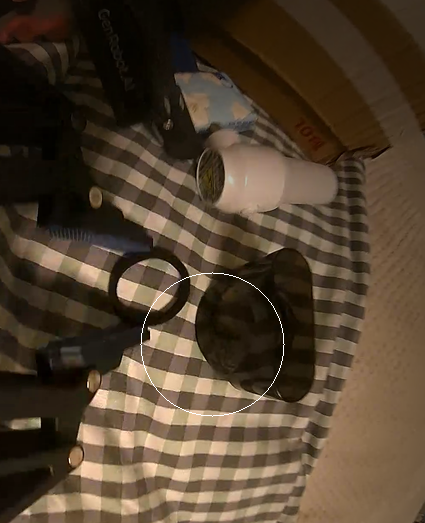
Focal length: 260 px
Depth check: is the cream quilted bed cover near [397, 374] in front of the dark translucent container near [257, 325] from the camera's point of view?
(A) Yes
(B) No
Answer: (B)
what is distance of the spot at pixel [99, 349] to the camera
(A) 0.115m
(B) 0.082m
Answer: (B)
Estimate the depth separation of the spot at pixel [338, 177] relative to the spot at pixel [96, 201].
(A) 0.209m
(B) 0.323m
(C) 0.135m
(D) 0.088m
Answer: (C)
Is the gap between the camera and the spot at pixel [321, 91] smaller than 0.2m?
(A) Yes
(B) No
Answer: (A)
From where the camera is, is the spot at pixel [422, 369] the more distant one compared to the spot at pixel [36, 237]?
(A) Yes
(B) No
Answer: (A)
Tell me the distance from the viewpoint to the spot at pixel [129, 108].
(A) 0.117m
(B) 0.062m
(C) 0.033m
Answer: (A)
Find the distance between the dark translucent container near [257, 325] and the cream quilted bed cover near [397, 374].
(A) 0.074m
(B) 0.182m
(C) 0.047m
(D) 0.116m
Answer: (B)
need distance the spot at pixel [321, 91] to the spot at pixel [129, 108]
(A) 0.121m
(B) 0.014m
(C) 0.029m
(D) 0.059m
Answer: (A)
